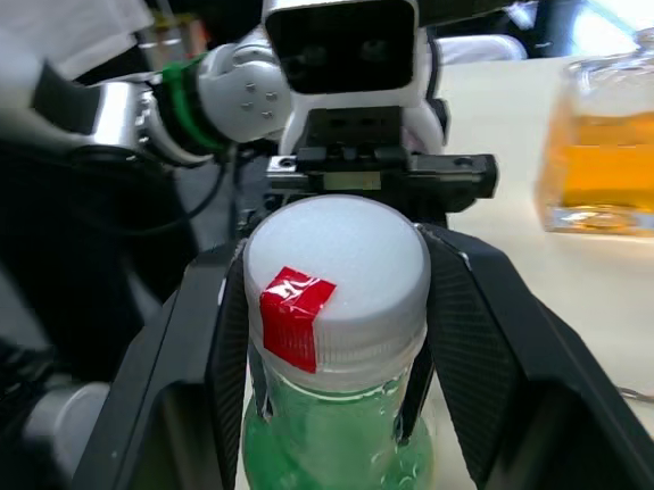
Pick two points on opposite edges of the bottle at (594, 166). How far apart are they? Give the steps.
Real span ~ 12.7 cm
Opposite edges: (594, 59), (594, 232)
Span in pixels = 232 - 59 = 173 px
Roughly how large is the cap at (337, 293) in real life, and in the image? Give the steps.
Real span ~ 4.1 cm
Opposite edges: (337, 196), (337, 391)
Span in pixels = 391 - 196 = 195 px
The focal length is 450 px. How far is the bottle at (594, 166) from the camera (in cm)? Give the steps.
Depth = focal length * real span / span in pixels = 450 * 12.7 / 173 = 33.0 cm
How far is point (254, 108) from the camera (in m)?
0.26
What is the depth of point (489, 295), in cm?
6.6
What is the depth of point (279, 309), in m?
0.08
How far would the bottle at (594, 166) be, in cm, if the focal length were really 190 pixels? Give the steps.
Depth = focal length * real span / span in pixels = 190 * 12.7 / 173 = 13.9 cm
